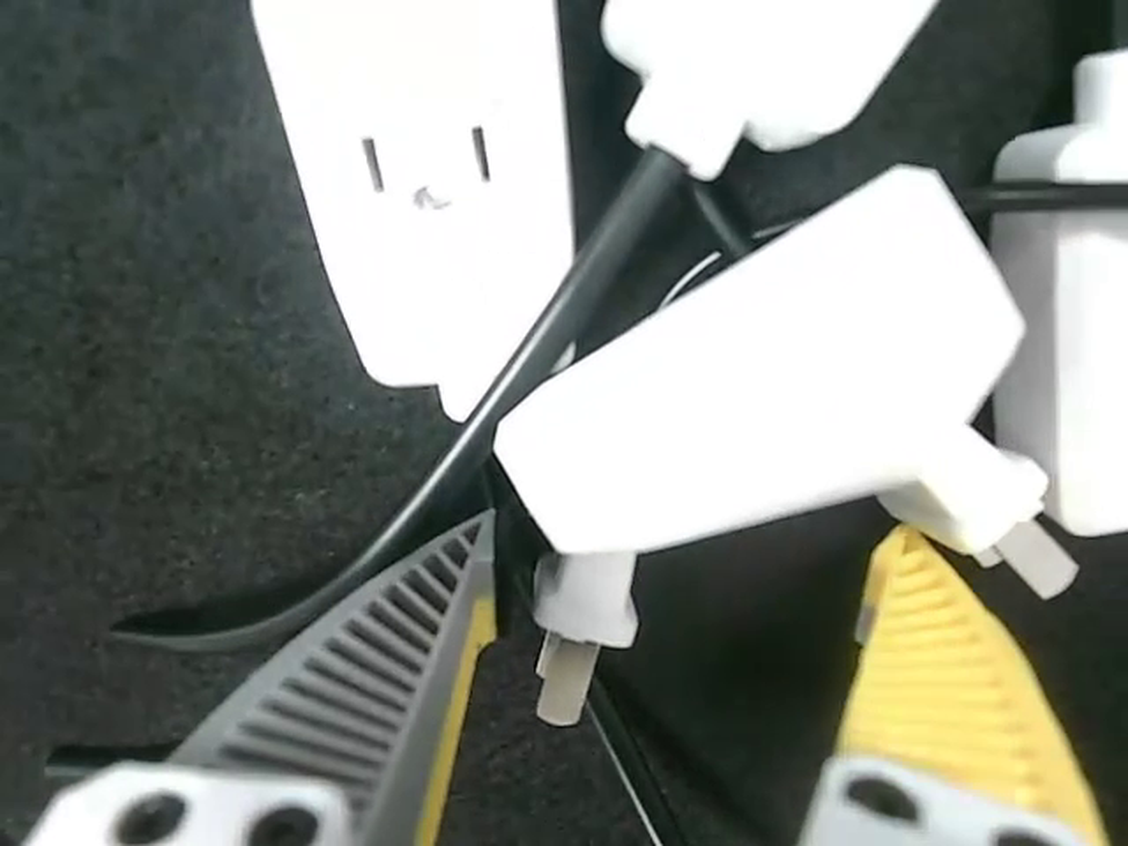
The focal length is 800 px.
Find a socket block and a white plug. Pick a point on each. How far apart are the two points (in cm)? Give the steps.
Socket block: pixel (422, 178), depth ≈ 10.3 cm
White plug: pixel (758, 397), depth ≈ 9.5 cm
Difference across the image ≈ 5.0 cm
Depth difference = 10.3 − 9.5 = 0.8 cm
Total distance = √(difference across the image² + depth difference²) = √(5.0² + 0.8²) = 5.1 cm
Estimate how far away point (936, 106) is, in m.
0.121
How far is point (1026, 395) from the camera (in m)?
0.118
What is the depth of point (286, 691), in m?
0.089
